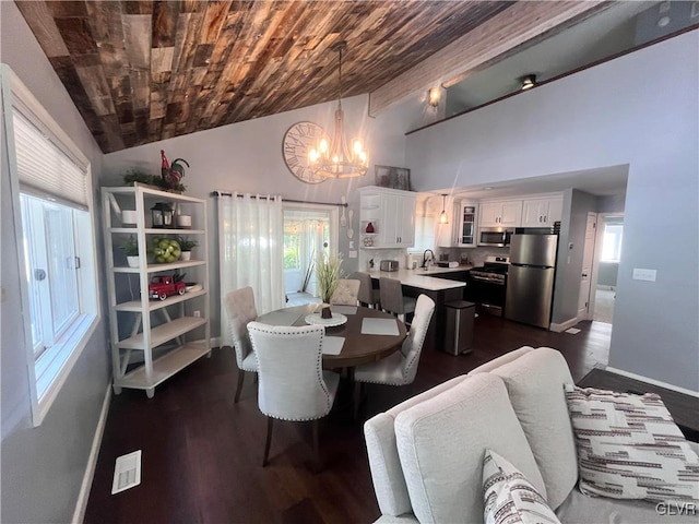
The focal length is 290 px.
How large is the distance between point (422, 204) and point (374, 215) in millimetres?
1474

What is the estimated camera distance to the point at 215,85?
224cm

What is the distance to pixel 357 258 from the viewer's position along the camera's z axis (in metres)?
4.84

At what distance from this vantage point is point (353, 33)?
224 centimetres

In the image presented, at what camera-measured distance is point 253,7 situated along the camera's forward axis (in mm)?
1495

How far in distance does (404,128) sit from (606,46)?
301 centimetres

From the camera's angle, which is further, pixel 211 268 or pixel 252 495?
pixel 211 268

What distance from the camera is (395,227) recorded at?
4895 millimetres

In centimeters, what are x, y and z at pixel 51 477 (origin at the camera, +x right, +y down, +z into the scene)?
(-122, 89, 120)

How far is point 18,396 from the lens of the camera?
3.09 ft

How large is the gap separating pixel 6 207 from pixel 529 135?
443 cm

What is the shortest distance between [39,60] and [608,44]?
6.25 m

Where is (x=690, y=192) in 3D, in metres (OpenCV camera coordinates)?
(2.92, -0.59, 2.51)

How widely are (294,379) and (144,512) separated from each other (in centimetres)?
101

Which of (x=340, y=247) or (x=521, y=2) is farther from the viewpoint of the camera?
(x=340, y=247)

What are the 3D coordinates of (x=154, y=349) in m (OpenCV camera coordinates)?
(-2.15, 0.97, 3.23)

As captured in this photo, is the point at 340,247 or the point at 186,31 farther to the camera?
the point at 340,247

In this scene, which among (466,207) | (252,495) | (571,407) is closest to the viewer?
(571,407)

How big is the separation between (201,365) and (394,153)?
4.36m

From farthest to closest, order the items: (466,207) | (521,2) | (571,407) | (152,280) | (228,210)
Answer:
(466,207)
(228,210)
(152,280)
(521,2)
(571,407)

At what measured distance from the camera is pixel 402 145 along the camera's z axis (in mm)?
5266

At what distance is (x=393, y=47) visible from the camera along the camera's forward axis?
2764 mm

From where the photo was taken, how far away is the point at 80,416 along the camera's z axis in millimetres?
1657
